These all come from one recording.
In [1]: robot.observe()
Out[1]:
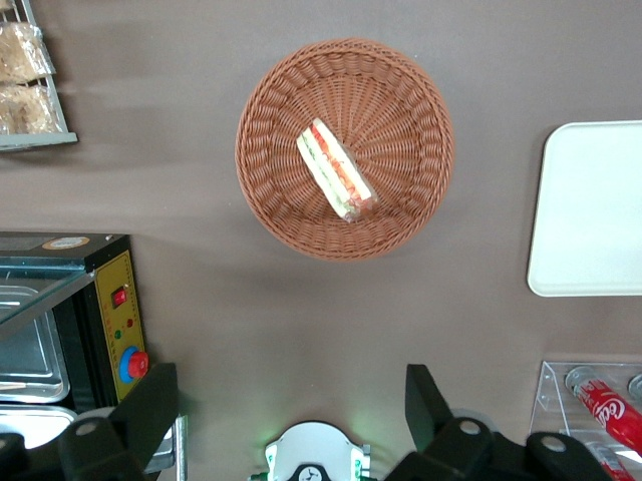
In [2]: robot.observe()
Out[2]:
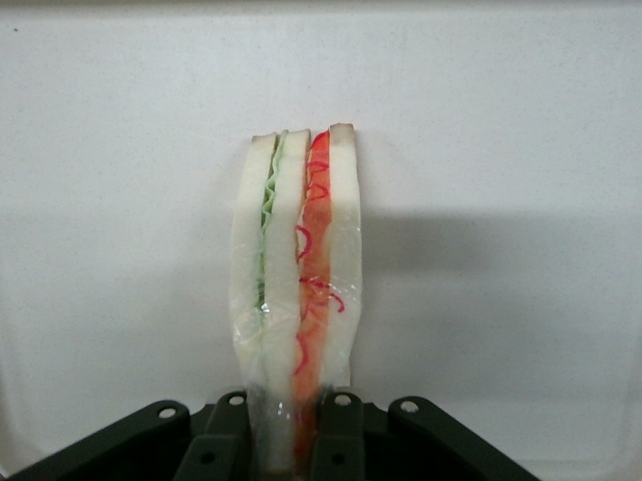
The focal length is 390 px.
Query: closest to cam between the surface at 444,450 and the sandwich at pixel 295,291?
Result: the surface at 444,450
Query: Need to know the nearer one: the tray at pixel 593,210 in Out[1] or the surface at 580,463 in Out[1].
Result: the surface at 580,463 in Out[1]
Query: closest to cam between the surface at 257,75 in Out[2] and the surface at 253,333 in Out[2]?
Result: the surface at 253,333 in Out[2]
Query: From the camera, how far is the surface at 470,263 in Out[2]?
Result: 197 mm
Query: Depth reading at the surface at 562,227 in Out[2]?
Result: 191 mm
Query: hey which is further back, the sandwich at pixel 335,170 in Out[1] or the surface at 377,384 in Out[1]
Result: the surface at 377,384 in Out[1]
